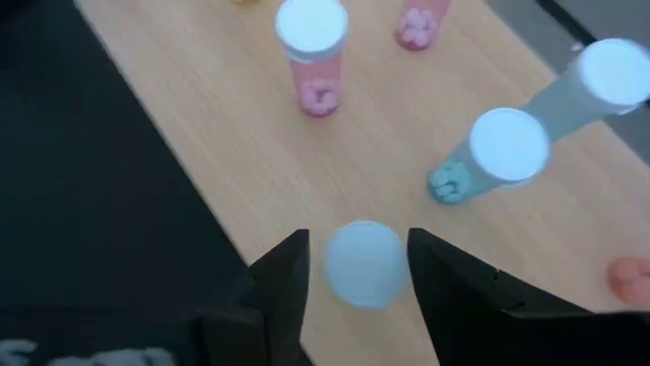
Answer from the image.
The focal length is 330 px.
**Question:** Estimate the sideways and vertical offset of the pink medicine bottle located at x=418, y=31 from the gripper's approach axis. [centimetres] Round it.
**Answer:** 4 centimetres right, 7 centimetres up

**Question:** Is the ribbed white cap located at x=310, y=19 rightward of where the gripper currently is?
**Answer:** No

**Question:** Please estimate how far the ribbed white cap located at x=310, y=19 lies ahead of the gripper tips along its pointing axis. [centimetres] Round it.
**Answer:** 4 centimetres

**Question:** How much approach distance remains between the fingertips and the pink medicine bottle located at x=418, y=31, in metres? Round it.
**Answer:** 0.10 metres

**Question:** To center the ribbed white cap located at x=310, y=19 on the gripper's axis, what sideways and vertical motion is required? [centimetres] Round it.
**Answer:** 2 centimetres left, 7 centimetres up

